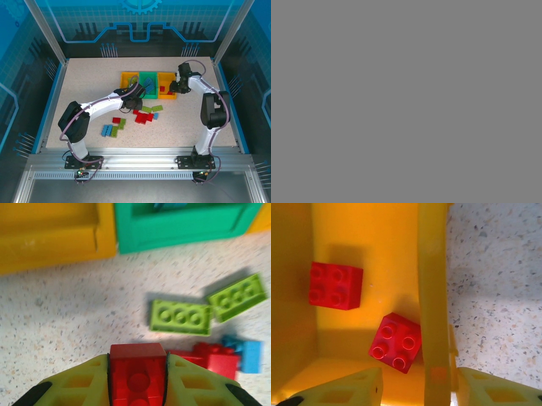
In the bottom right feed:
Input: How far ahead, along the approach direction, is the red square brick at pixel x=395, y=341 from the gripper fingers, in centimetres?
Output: 3.8
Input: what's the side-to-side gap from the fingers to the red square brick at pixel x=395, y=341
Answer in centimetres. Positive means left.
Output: +1.6
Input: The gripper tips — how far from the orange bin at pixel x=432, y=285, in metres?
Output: 0.051
